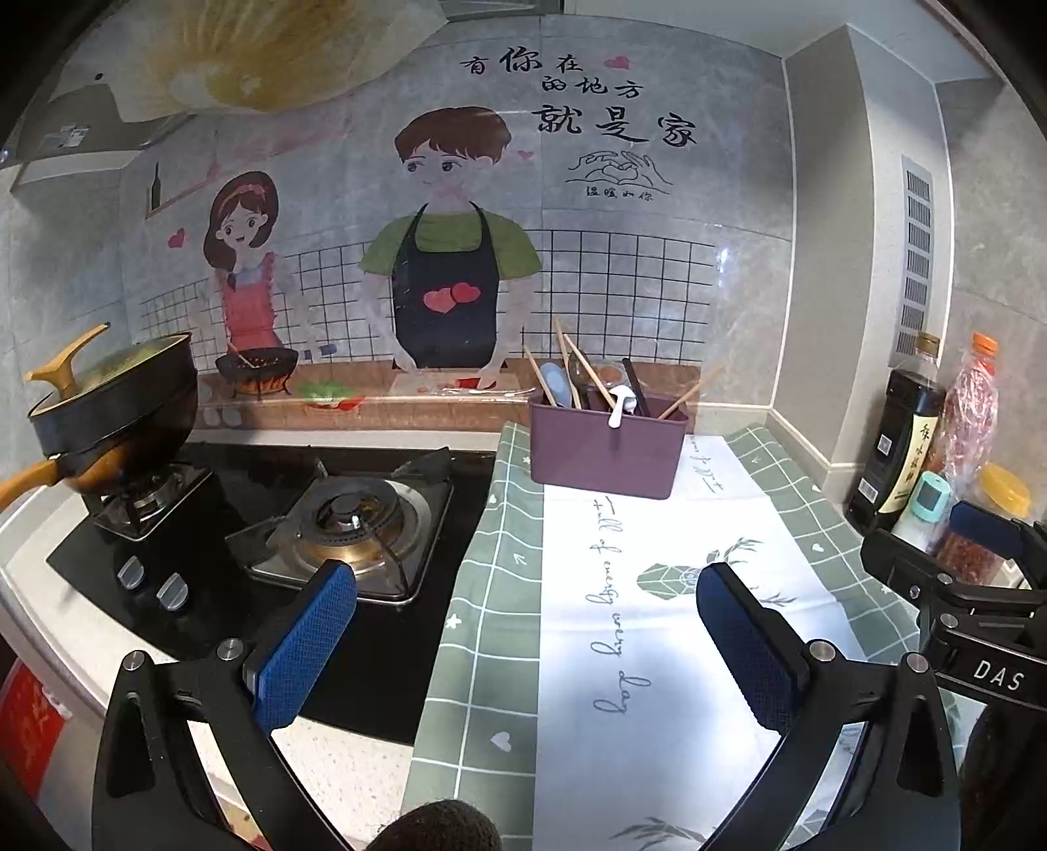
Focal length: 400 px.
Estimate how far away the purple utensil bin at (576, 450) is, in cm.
47.5
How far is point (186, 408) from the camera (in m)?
0.454
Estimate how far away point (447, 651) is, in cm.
27.3
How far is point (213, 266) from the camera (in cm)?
52.8
